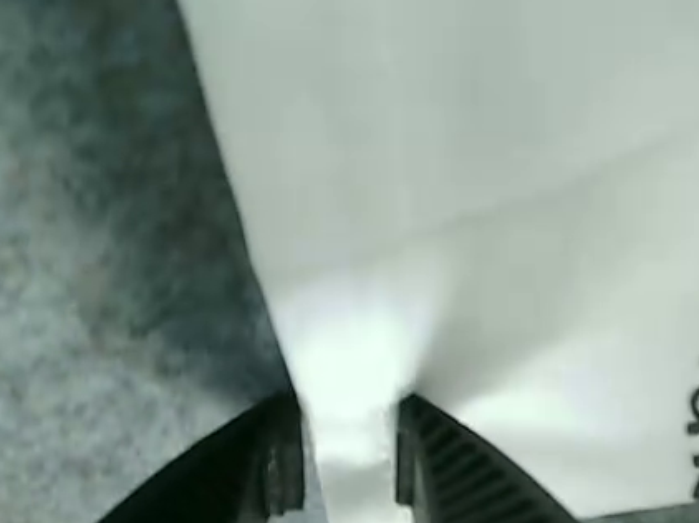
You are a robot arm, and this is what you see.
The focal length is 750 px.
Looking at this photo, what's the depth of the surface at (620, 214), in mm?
about 119mm
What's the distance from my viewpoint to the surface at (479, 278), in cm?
about 12.0cm
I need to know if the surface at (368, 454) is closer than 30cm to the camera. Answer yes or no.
yes
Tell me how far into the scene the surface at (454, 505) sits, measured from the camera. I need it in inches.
about 3.9in
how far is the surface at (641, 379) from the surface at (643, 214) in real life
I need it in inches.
about 1.3in
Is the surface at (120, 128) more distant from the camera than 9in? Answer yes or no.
no
